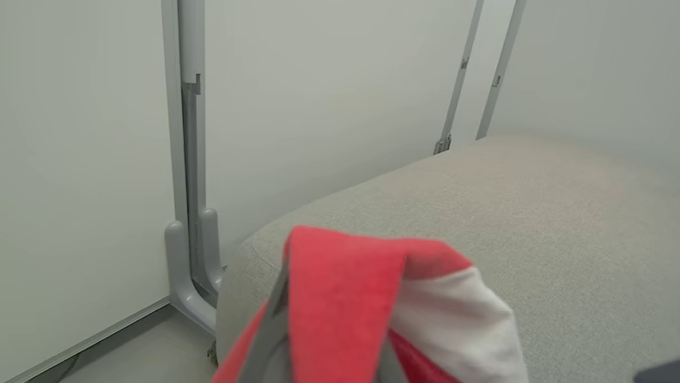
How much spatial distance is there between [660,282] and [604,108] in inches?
33.71

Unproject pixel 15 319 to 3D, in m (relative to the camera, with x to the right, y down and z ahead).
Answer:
(-0.486, 0.192, 0.592)

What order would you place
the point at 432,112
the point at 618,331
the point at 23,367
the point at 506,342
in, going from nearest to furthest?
the point at 506,342 < the point at 618,331 < the point at 23,367 < the point at 432,112

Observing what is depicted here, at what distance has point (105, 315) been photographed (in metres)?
0.720

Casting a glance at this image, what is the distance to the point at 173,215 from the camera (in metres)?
0.775

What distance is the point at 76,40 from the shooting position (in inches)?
21.57

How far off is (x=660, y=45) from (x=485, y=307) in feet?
4.582

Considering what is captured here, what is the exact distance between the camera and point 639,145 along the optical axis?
1230mm

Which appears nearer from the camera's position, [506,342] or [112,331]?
[506,342]

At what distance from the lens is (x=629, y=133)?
123.6 cm

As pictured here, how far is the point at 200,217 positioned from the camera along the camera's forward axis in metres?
0.824

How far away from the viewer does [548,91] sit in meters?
1.340

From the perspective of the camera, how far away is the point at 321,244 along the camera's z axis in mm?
89

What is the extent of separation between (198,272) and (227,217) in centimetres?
13.2

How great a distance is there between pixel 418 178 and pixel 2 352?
2.433 ft

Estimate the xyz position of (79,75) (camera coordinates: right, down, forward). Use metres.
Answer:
(-0.352, -0.158, 0.564)

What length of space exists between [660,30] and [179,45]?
121.4 centimetres

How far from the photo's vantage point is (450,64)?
1421 mm

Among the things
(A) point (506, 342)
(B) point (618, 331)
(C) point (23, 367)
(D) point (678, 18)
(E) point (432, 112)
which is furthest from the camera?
(E) point (432, 112)

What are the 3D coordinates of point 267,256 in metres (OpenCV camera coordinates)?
(-0.097, 0.088, 0.557)

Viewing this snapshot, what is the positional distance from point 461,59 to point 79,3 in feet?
3.978

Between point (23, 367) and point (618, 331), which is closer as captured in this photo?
point (618, 331)

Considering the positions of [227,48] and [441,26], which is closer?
[227,48]
